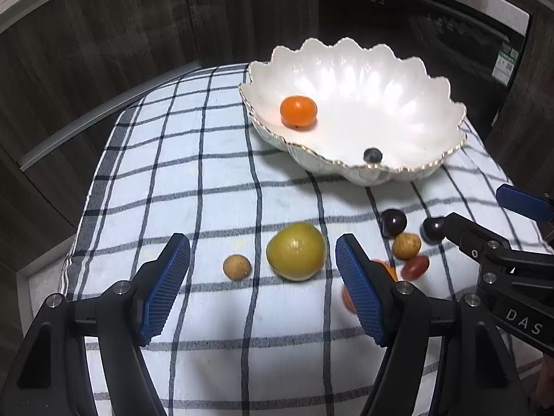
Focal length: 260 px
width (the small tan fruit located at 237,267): 1 inch
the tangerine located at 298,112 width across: 2 inches
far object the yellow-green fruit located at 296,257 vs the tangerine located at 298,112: The tangerine
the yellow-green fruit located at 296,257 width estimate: 2 inches
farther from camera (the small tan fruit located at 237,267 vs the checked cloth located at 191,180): The checked cloth
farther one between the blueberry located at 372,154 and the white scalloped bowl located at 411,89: The white scalloped bowl
